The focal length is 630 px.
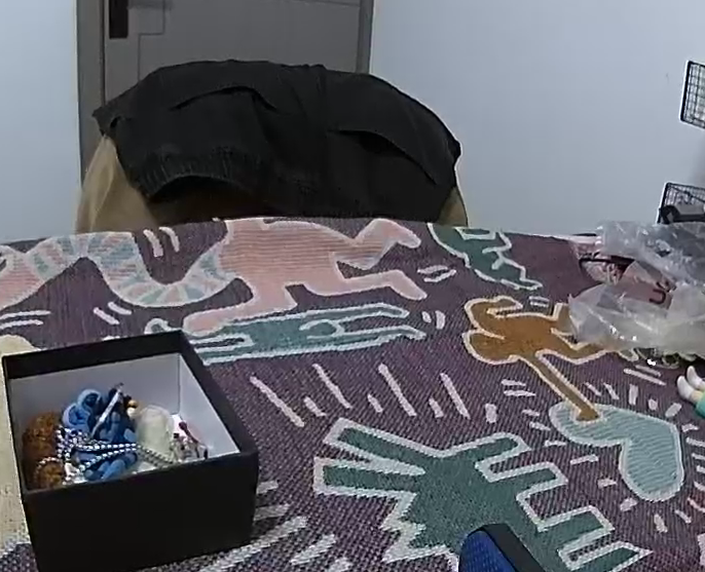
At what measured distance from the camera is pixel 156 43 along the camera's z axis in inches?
63.08

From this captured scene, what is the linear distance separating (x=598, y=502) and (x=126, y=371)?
0.960ft

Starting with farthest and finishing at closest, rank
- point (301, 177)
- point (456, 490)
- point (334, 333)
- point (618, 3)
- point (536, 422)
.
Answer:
point (618, 3) → point (301, 177) → point (334, 333) → point (536, 422) → point (456, 490)

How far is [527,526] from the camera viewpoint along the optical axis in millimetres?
326

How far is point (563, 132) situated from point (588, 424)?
0.983m

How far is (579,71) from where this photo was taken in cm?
120.4

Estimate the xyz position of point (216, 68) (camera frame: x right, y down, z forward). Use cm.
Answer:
(-17.4, -30.2, 82.2)

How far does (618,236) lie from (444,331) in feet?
0.760

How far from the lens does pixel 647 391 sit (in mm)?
483

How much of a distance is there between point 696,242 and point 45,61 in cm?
156.0

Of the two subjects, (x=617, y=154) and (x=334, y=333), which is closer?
(x=334, y=333)

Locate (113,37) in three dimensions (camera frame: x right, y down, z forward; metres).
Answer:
(-0.608, -0.690, 1.536)

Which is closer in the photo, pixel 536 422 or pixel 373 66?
pixel 536 422

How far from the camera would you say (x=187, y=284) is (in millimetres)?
535

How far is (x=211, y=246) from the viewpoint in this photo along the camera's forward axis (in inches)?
22.29

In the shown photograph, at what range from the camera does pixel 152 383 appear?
0.348 metres

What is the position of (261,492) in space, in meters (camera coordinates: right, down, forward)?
(-0.046, 0.109, 0.321)

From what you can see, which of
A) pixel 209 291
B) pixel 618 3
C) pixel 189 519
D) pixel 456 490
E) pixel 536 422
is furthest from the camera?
pixel 618 3

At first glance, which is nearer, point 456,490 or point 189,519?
point 189,519

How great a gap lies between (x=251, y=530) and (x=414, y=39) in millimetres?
1647

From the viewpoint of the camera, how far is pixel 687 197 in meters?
0.877

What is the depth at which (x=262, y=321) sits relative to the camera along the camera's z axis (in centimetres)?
49.5

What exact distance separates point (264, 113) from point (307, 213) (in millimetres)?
141
